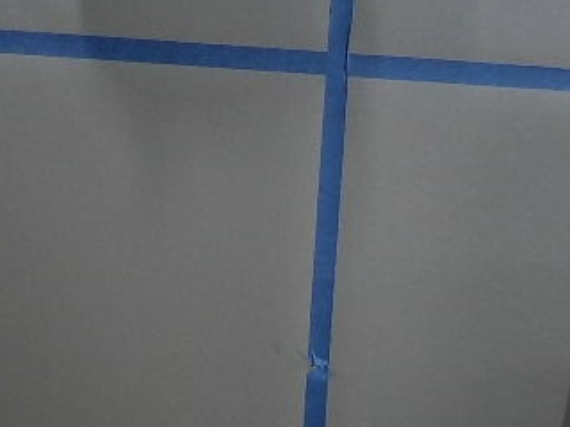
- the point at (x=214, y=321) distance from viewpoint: 15 inches
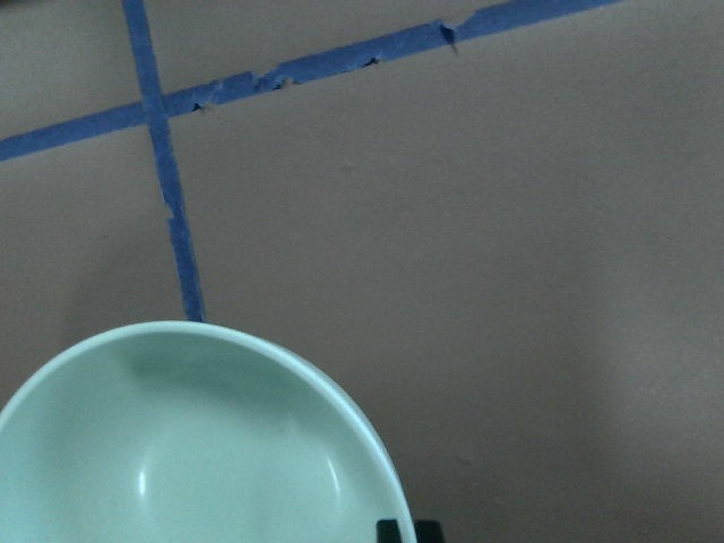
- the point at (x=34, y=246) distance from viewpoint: 10 inches
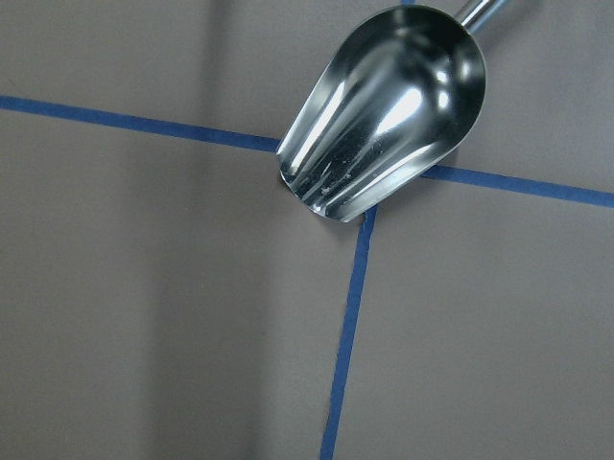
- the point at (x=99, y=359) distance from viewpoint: 13 inches
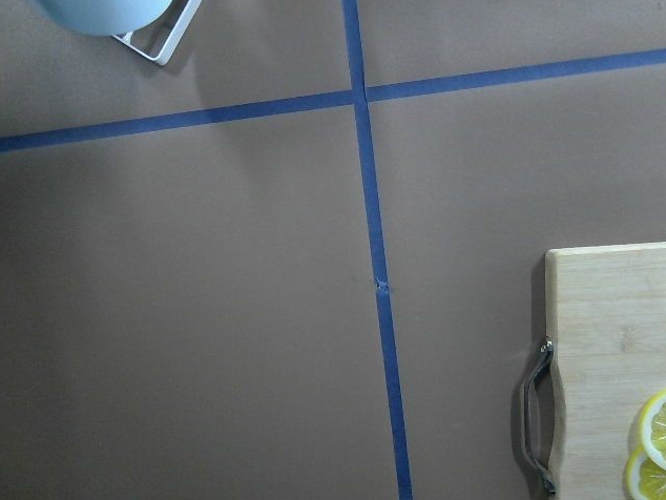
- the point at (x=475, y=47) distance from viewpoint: 13 inches
